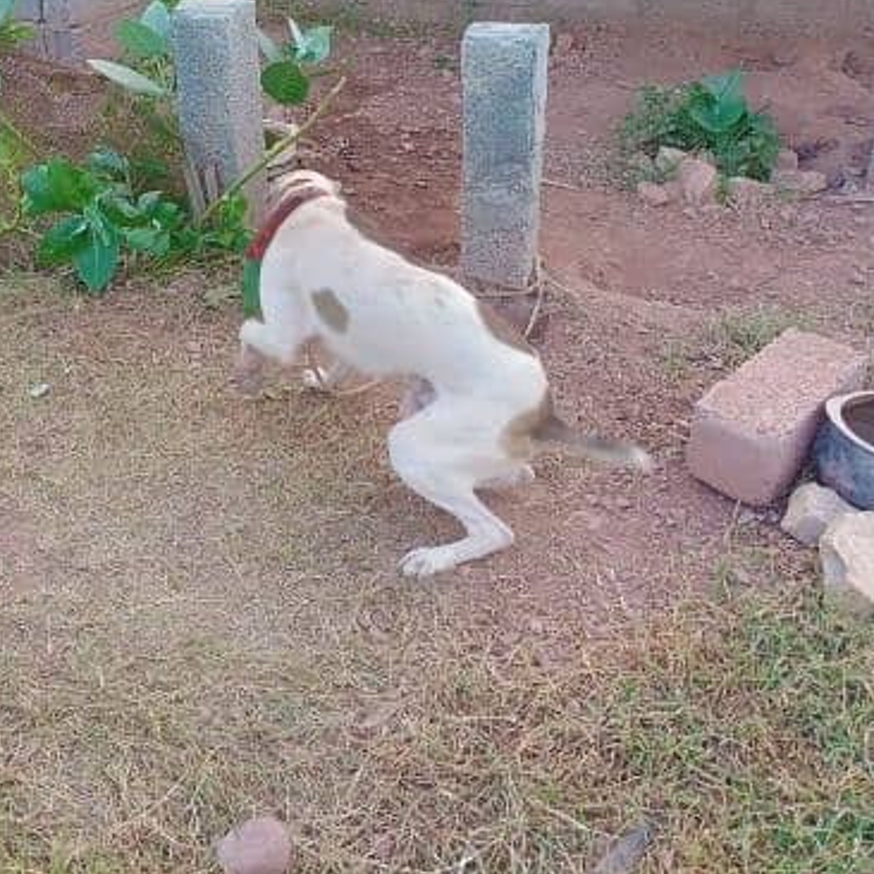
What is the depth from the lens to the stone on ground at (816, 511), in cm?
292.0
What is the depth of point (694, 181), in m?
5.01
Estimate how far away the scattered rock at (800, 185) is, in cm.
505.1
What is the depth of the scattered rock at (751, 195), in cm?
494.5
